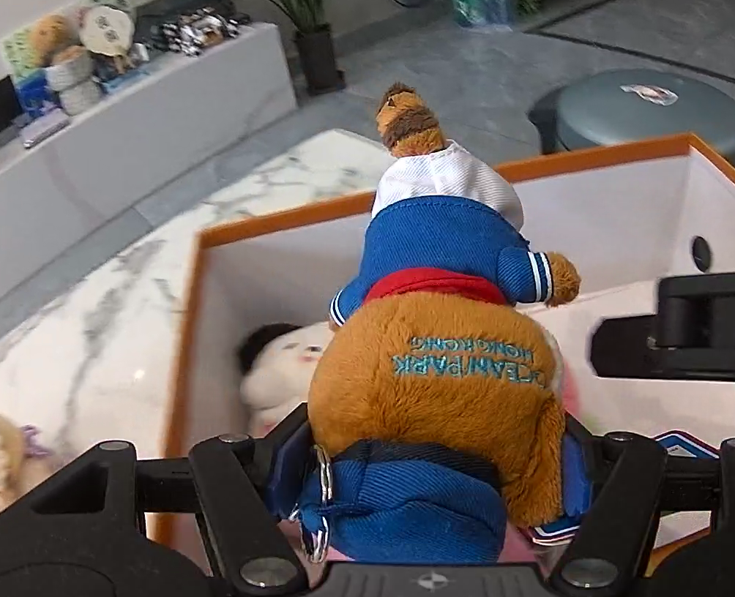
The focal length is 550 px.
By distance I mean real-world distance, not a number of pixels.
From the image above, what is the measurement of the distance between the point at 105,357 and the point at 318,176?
0.881 feet

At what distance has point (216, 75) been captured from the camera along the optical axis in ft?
4.85

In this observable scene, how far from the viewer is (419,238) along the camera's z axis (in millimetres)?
135

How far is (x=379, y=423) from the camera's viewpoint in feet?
0.35

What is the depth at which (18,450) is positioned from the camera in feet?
0.99

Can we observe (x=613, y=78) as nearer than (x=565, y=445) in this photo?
No

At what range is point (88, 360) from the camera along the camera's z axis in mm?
409

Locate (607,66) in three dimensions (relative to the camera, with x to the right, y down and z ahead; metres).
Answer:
(0.812, -0.803, 1.629)

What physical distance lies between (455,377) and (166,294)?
39.3cm

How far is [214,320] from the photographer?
0.28 meters

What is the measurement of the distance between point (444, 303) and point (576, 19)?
2449mm

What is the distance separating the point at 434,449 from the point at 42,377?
1.388 ft

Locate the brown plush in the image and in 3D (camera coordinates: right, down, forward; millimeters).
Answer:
(436, 366), at (13, 13, 107)

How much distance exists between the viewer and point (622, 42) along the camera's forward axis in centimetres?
178.5

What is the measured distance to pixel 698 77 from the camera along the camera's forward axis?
149.2 cm

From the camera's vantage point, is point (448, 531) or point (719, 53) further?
point (719, 53)

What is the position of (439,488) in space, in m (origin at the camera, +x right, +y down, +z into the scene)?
(0.013, 0.036, 0.097)

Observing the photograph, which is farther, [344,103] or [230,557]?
[344,103]
